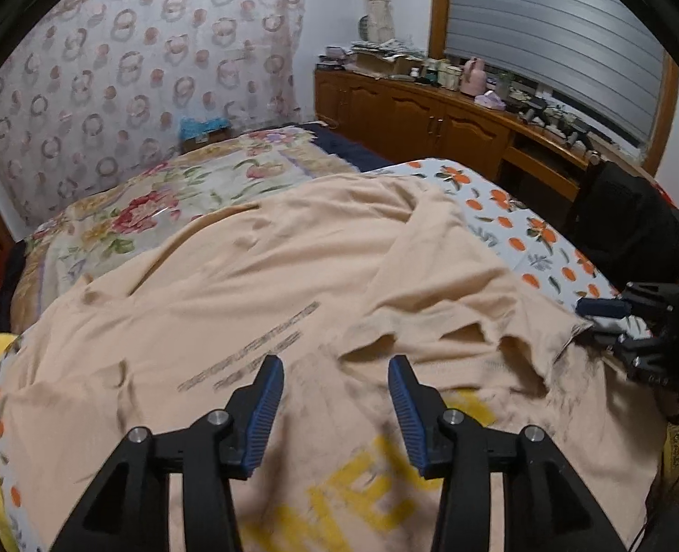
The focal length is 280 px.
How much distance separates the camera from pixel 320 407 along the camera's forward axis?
0.477ft

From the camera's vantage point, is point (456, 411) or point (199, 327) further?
point (199, 327)

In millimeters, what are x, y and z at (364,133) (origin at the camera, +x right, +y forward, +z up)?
(161, 1673, 925)

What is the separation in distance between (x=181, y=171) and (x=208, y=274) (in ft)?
3.25

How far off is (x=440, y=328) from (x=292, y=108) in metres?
2.08

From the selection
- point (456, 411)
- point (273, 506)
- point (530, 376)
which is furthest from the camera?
point (530, 376)

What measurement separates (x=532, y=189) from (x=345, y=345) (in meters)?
1.44

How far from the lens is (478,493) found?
45mm

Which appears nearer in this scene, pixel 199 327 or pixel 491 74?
pixel 199 327

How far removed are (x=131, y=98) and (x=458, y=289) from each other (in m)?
1.94

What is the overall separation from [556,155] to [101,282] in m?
1.45

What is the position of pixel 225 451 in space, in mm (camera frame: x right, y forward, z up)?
(-32, 63, -48)

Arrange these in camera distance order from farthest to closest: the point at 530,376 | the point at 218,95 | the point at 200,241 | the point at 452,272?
the point at 218,95
the point at 200,241
the point at 452,272
the point at 530,376

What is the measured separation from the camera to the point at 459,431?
0.07 metres

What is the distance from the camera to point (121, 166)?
1303 mm

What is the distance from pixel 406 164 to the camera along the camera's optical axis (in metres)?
0.35

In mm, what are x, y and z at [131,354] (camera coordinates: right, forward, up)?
(-147, 154, -53)

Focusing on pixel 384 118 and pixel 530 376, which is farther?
pixel 384 118

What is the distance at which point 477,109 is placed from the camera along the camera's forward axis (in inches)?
39.31

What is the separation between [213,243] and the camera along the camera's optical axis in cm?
22.9

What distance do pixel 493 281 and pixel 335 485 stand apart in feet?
0.62

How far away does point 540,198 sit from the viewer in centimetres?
111.9

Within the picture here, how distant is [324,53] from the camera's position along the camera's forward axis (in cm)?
162.5
